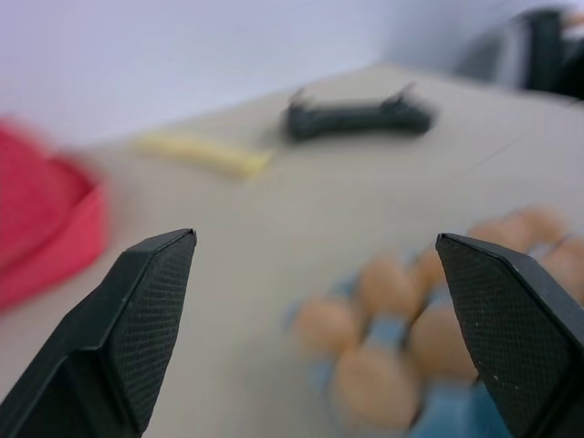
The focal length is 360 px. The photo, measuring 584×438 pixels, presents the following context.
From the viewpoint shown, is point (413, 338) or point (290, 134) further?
point (290, 134)

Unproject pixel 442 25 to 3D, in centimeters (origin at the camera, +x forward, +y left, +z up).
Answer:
(83.9, -35.4, 46.2)

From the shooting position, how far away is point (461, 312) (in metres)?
0.091

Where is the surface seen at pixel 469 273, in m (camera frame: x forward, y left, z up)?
(0.087, -0.043, -0.013)

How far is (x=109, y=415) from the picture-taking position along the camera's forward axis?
6.1 centimetres

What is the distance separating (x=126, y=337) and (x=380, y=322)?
160 mm

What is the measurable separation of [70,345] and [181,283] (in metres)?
0.035

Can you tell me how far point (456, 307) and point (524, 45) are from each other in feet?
3.835

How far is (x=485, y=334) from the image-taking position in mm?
78

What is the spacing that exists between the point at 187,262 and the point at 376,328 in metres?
0.132

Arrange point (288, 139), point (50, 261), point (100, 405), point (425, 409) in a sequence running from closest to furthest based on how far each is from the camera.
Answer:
point (100, 405) < point (425, 409) < point (50, 261) < point (288, 139)

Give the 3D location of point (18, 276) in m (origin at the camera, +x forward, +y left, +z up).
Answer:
(0.291, 0.224, -0.046)

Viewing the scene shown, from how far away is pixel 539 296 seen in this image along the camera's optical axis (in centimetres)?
6.5

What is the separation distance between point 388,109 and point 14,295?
1.546 ft

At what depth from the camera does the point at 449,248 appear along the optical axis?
98 mm

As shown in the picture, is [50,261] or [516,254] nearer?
[516,254]

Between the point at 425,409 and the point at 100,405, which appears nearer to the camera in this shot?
the point at 100,405

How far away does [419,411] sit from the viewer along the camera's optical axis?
0.516 ft

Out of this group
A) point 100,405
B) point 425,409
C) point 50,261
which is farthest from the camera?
point 50,261

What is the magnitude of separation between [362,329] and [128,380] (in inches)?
6.19

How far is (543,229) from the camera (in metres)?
0.251

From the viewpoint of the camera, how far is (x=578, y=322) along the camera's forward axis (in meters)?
0.060

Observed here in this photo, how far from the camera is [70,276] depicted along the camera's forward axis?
0.317 metres
